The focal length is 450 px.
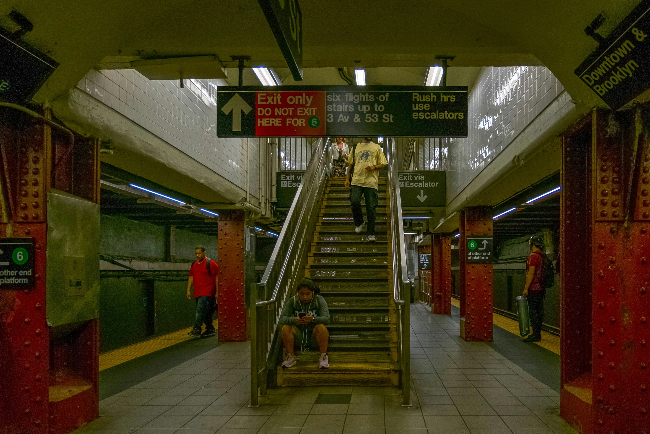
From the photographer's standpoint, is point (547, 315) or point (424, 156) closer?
point (547, 315)

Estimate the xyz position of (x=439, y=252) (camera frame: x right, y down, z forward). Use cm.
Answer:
(344, 107, 1350)

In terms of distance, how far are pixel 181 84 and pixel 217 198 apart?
3387 mm

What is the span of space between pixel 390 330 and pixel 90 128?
13.6ft

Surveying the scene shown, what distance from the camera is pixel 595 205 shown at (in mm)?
3486

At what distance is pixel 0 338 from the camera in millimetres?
3406

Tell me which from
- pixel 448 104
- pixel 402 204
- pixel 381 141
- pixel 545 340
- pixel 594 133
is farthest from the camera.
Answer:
pixel 381 141

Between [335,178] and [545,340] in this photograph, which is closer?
[545,340]

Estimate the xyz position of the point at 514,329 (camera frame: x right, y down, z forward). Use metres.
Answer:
(4.19, 2.48, 9.90)

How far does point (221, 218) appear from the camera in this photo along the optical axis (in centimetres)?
851

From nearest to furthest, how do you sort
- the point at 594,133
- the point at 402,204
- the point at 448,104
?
the point at 594,133 → the point at 448,104 → the point at 402,204

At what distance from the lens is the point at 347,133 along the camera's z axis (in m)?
4.48

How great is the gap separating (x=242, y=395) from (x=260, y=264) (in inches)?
619

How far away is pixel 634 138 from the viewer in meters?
3.34

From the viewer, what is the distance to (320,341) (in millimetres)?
5230

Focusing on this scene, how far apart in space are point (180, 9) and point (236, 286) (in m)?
5.57

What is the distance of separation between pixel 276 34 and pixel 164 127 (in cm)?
335

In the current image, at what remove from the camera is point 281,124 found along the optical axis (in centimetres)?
449

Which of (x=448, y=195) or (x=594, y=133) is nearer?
(x=594, y=133)

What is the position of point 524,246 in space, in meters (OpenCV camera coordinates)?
(6.61, 0.96, 14.86)

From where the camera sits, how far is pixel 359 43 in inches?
149

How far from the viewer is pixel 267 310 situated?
5012mm

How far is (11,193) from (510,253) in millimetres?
15970
